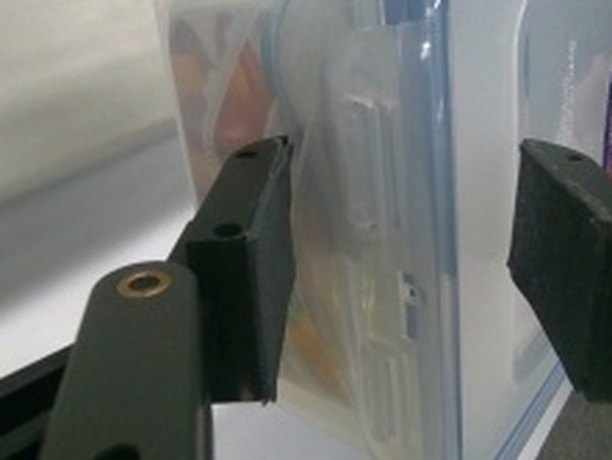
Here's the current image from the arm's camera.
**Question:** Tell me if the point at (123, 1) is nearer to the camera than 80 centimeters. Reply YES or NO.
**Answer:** YES

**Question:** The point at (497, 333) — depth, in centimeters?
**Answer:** Roughly 15.3 centimeters from the viewpoint.

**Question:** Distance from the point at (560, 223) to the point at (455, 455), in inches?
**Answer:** It comes to 2.8 inches.

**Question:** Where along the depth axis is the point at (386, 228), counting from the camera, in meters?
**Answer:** The point at (386, 228) sits about 0.116 meters away.

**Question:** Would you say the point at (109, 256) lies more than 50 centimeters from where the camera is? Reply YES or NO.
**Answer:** NO

